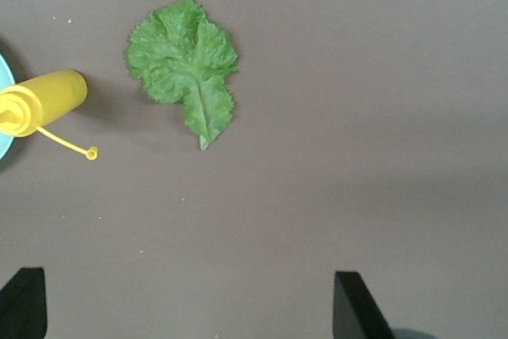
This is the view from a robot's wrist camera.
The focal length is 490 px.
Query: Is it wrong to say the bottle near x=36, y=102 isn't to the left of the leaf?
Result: Yes
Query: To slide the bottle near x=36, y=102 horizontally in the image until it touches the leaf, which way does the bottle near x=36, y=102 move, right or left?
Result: Right
